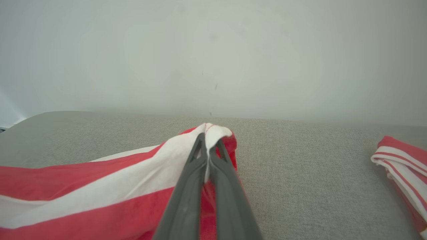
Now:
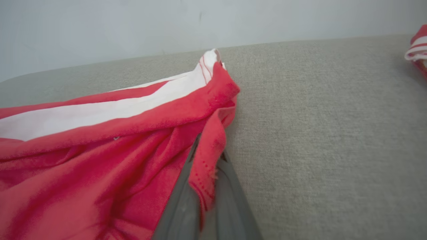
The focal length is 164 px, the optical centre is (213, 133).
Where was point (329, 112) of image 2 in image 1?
[306, 202]
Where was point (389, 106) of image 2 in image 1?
[353, 202]
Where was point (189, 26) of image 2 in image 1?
[207, 92]
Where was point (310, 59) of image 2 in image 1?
[298, 147]
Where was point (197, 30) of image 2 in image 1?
[213, 96]
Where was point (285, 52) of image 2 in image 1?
[280, 136]
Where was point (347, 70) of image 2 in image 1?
[326, 162]
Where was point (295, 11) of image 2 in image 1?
[294, 91]
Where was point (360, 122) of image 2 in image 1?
[328, 214]
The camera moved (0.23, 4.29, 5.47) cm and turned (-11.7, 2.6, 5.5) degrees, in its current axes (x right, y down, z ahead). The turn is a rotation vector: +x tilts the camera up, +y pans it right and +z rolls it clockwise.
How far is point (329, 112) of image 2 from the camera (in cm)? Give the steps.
Same point in image 1: (306, 202)
Lens distortion: small
Corrected for the turn = (306, 202) rotated by (11.7, -2.6, -5.5) degrees = (296, 156)
Shift in y = 156 − 112 = 44 px
Pixels from centre = 156 − 133 = 23 px
Depth = (focal length × move down − pixels from centre × move ahead) / shift = (164 × 4.29 − 23 × 5.47) / 44 = (703.56 − 125.81) / 44 = 577.75 / 44 = 13.1 cm
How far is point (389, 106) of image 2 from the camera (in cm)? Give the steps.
Same point in image 1: (353, 202)
Lens distortion: too large to triangulate
Estimated depth ≈ 11.9 cm
